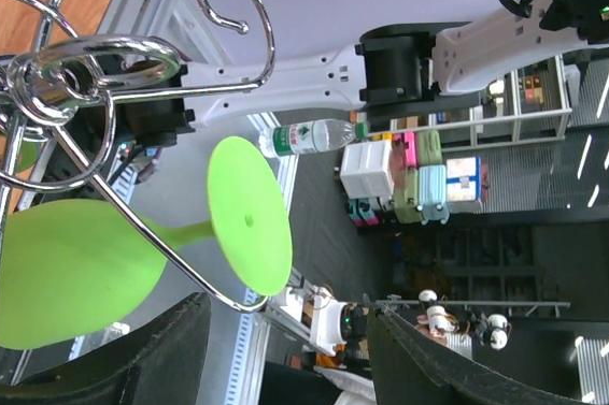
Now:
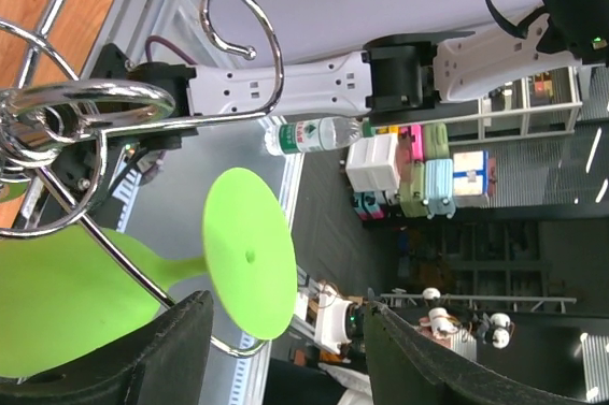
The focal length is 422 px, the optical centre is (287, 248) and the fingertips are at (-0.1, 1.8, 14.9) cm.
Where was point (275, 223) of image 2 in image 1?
[272, 193]
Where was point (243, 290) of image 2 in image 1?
[245, 250]
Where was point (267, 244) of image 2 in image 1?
[264, 211]
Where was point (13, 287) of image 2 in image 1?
[24, 258]
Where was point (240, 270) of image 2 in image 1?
[240, 232]
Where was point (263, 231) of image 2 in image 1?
[260, 198]
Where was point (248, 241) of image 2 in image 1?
[246, 206]
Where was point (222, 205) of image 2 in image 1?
[223, 170]
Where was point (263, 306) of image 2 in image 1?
[263, 267]
